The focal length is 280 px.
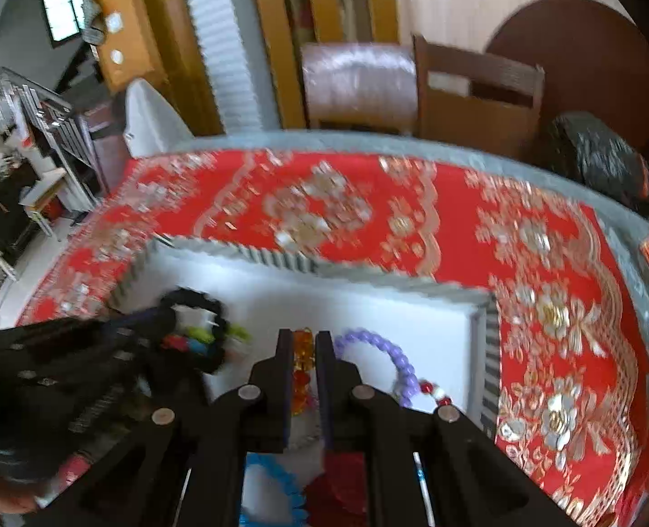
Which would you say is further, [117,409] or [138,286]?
[138,286]

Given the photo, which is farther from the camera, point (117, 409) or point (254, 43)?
point (254, 43)

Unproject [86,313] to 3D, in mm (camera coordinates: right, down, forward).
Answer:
(-285, 61, 238)

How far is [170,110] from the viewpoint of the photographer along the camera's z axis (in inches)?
27.83

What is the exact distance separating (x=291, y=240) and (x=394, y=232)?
0.107 meters

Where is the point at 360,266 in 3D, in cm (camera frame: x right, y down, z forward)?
(2.7, 0.3, 20.9)

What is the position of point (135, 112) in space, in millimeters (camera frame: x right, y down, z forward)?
(-593, -492, 635)

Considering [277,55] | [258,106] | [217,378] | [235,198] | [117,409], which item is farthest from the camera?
[258,106]

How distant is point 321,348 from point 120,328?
0.370 ft

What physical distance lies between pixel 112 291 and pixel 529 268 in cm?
42.7

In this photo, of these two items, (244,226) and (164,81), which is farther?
(164,81)

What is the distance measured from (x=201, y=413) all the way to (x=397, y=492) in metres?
0.058

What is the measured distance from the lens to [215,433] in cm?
5.8

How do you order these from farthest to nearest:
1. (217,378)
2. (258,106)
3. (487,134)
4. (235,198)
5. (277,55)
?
(258,106), (277,55), (487,134), (235,198), (217,378)

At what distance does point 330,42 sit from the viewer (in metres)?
0.645

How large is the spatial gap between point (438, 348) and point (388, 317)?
0.048 m

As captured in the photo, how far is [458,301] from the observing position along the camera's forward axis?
19.9 cm

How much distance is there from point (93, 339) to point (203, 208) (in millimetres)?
254

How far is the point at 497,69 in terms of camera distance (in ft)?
1.599

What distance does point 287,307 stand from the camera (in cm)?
22.8

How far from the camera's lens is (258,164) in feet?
1.273

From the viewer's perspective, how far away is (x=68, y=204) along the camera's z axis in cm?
186.1

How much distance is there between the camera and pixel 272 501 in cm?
13.1
